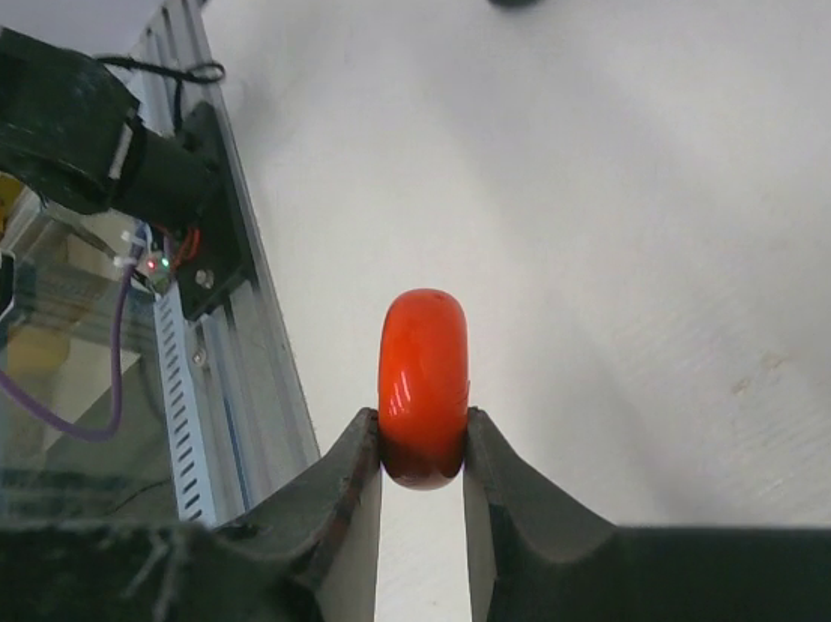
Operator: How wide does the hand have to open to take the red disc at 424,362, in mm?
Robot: 20 mm
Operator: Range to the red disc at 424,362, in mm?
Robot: 126 mm
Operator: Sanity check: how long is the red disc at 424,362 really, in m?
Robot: 0.047 m
